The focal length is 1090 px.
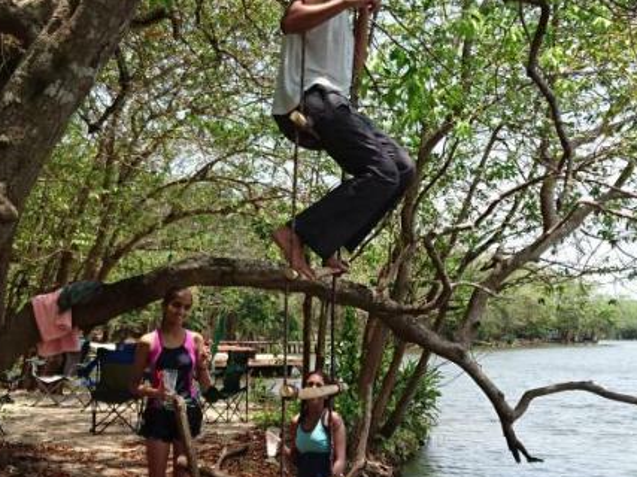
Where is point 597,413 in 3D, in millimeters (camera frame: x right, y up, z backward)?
(9650, -6063, -37001)

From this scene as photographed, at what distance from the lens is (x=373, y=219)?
16.0ft

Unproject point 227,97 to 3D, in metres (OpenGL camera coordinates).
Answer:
(-1.22, 1.89, -14.86)

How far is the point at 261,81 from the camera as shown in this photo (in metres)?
13.7

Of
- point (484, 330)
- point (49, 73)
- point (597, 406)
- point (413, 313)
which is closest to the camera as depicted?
point (49, 73)

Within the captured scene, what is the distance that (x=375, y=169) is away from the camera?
16.0ft

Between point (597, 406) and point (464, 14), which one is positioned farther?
point (597, 406)

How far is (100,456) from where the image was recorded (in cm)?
1492

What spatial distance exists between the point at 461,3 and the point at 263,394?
1450 cm

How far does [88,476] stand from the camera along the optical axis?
13.3m

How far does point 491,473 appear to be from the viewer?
797 inches

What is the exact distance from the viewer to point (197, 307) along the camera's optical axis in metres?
29.7

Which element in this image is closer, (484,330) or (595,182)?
(595,182)

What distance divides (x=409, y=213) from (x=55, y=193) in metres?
7.64

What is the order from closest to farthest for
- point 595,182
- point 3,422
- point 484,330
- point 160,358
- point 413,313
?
point 413,313
point 160,358
point 595,182
point 3,422
point 484,330

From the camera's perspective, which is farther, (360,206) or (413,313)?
(413,313)

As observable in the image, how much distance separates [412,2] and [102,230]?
346 inches

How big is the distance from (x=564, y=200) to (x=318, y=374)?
4588 millimetres

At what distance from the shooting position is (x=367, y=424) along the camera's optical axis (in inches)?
437

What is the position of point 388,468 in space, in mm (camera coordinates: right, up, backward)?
(1112, -3639, -16963)

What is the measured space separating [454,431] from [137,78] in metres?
17.1

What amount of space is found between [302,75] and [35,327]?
2.51 meters

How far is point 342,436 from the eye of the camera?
25.6 ft
